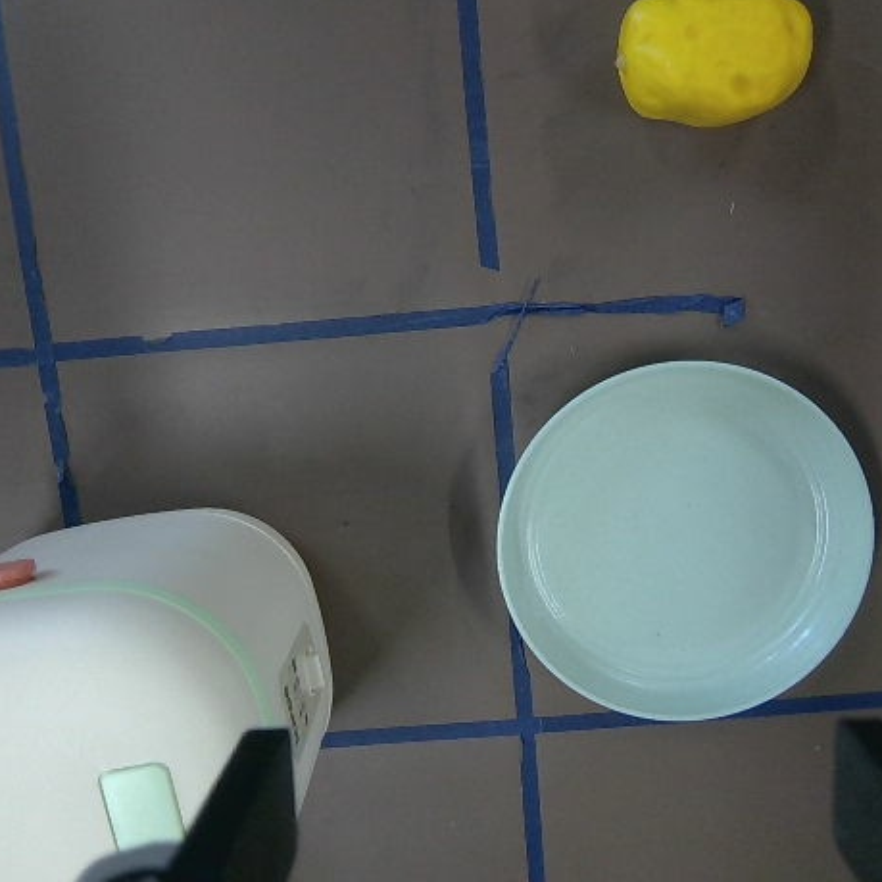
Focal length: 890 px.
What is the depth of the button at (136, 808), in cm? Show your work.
Real size ≈ 2.5 cm
Edges: (109, 815), (176, 798)
Size in the image = √((176 − 109)² + (815 − 798)²) = 69 px
Distance from the camera = focal length × real size / size in the image = 890 × 2.5 / 69 = 32.2 cm
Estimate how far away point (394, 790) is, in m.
0.526
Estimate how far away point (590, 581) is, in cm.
49.0
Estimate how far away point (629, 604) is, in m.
0.493
